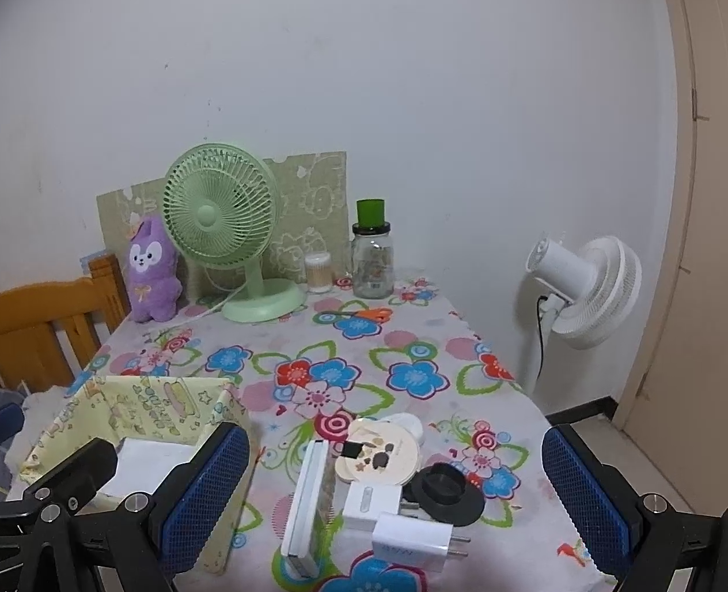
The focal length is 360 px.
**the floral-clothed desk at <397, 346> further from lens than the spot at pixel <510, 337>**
Nope.

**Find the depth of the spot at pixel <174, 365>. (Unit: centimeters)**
50.5

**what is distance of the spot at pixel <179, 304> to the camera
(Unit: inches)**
28.9

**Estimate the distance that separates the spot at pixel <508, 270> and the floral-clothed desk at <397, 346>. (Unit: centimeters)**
49.8

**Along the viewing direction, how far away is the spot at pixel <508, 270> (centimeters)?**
87.0

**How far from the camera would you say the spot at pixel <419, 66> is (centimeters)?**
64.6

